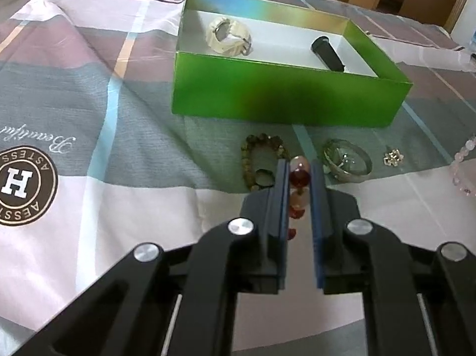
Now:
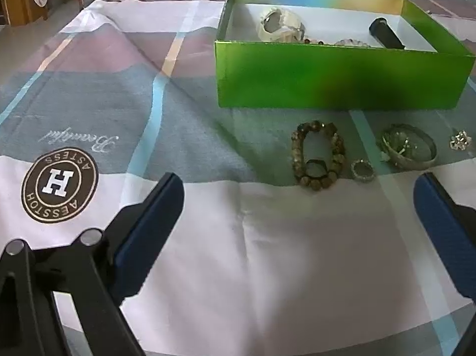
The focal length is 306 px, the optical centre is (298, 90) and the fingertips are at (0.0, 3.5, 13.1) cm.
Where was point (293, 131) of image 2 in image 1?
[242, 142]
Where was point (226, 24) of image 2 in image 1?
[180, 31]
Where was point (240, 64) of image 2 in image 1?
[195, 76]
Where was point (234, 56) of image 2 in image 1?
[190, 67]
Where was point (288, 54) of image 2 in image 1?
[240, 69]
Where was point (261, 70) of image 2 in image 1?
[214, 81]
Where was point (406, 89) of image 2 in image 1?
[346, 108]
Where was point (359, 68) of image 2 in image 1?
[304, 87]
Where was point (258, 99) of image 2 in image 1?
[209, 109]
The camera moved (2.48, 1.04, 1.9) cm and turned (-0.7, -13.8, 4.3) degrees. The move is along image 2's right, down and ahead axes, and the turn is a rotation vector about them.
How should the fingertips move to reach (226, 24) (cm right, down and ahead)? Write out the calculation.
Match in image 1: (180, 31)
Lens distortion: too large to triangulate
Estimated depth: about 34.9 cm
Right of the camera: about -8.4 cm
Down from the camera: about -7.8 cm
From the fingertips = (right, down, depth) - fingertips = (-8.4, -7.8, 34.9) - (0.0, 3.5, 13.1) = (-8.4, -11.3, 21.8) cm
Between the fingers? no
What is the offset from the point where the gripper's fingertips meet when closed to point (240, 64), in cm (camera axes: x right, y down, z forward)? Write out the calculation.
Match in image 1: (195, 76)
Lens distortion: too large to triangulate
Estimated depth: about 26.7 cm
Right of the camera = (x - centre x) * depth / focal length = (240 - 298) * 26.7 / 306 = -5.1 cm
Down from the camera = (y - centre y) * depth / focal length = (64 - 90) * 26.7 / 306 = -2.3 cm
From the fingertips = (right, down, depth) - fingertips = (-5.1, -2.3, 26.7) - (0.0, 3.5, 13.1) = (-5.1, -5.8, 13.6) cm
Between the fingers? no
